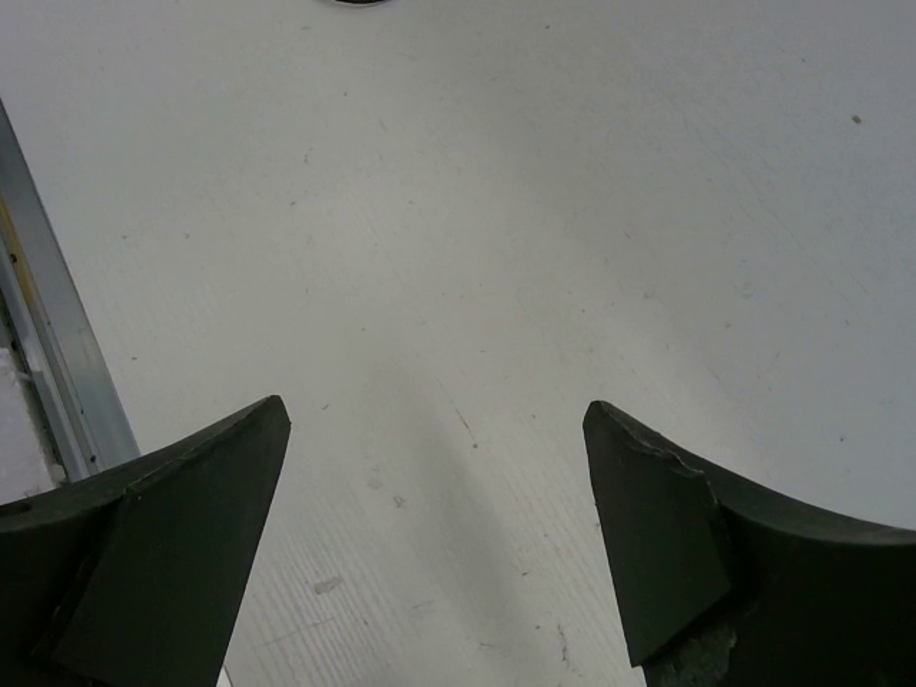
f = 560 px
Operator: Left/right offset of the metal rail near (50, 358) with respect to the end effector? (in cm) Format: JSON Positive means right.
Robot: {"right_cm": -22.5}
